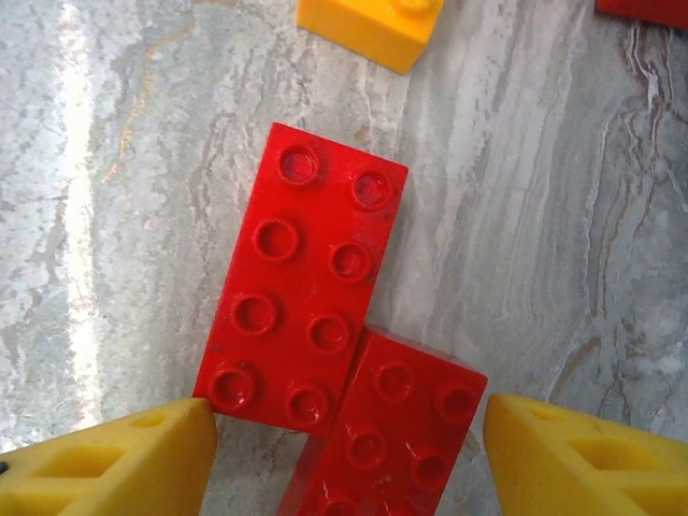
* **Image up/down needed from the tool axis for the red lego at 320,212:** up
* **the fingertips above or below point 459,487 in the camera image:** above
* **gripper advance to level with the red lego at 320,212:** 15 millimetres
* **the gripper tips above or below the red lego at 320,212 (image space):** below
